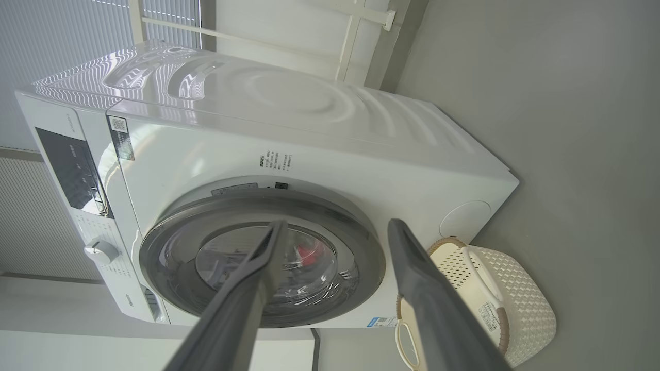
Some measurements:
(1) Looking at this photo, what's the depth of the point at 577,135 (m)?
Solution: 0.384 meters
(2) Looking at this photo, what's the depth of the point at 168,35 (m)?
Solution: 0.902 meters
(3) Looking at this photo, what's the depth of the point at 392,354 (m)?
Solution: 0.853 meters
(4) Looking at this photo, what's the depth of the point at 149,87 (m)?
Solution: 0.372 meters
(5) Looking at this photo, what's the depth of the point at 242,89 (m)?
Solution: 0.463 meters
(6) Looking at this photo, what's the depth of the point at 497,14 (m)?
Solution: 0.567 meters
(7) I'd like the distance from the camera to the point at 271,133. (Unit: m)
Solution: 0.363 meters
